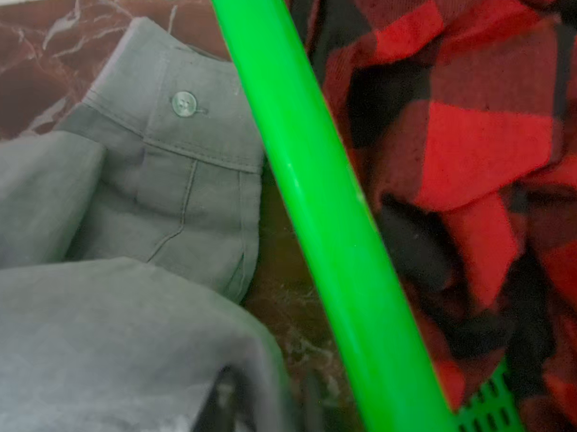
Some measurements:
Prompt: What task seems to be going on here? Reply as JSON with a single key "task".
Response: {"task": "handling or sorting clothes"}

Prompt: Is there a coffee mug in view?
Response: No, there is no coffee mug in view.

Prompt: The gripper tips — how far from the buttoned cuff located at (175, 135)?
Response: 11.2 cm

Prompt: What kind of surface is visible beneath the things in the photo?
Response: It is a dark reddish-brown, marble-like surface with pale veins.

